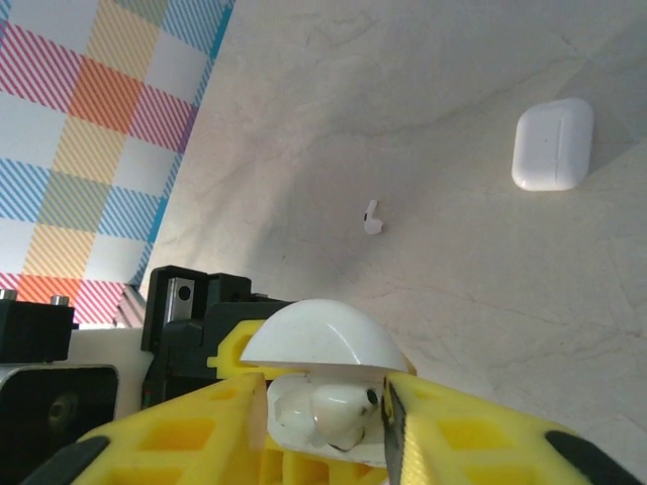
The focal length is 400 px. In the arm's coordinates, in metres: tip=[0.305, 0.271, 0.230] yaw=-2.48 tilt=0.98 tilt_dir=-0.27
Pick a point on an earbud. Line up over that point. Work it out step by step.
Earbud: pixel (339, 412)
Going straight down, the gripper lands at: (342, 391)
Gap right in the image ≈ -0.001 m
Gap up in the image ≈ -0.004 m
Image right, in the arm's axes = (cos(yaw), sin(yaw)) = (cos(-2.48), sin(-2.48)) = (-0.789, -0.614)
Image up, in the arm's axes = (-sin(yaw), cos(yaw)) = (0.614, -0.789)
Move = gap right * image right + gap up * image up = -0.001 * (-0.789, -0.614) + (-0.004) * (0.614, -0.789) = (-0.002, 0.004) m
Goal = tip + move = (0.305, 0.271) + (-0.002, 0.004) = (0.303, 0.275) m
Length of the move = sqrt((-0.002)^2 + 0.004^2) = 0.004 m
Lined up to begin with (within 0.02 m)? 0.004 < 0.02, so yes
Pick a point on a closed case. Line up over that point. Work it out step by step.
Closed case: pixel (553, 143)
Going straight down, the gripper lands at: (342, 391)
Gap right in the image ≈ 0.026 m
Gap up in the image ≈ 0.137 m
Image right, in the arm's axes = (cos(yaw), sin(yaw)) = (cos(-2.48), sin(-2.48)) = (-0.789, -0.614)
Image up, in the arm's axes = (-sin(yaw), cos(yaw)) = (0.614, -0.789)
Move = gap right * image right + gap up * image up = 0.026 * (-0.789, -0.614) + 0.137 * (0.614, -0.789) = (0.064, -0.124) m
Goal = tip + move = (0.305, 0.271) + (0.064, -0.124) = (0.369, 0.147) m
Length of the move = sqrt(0.064^2 + (-0.124)^2) = 0.140 m
Lined up to begin with (within 0.02 m)? 0.140 >= 0.02, so no
